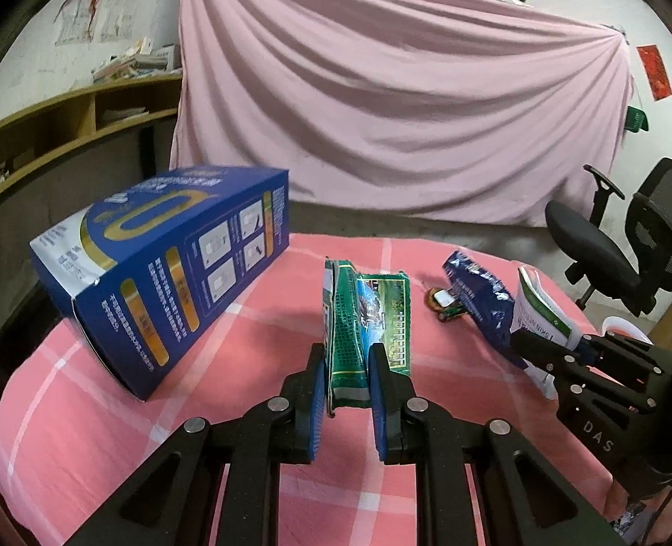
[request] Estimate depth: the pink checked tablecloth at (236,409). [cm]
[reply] 12.4 cm
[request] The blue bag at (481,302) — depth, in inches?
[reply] 7.8 in
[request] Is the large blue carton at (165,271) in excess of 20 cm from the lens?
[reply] Nope
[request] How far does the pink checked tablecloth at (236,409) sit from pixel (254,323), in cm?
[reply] 6.4 cm
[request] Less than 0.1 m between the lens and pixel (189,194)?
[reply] Nope
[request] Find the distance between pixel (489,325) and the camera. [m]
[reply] 0.189 m
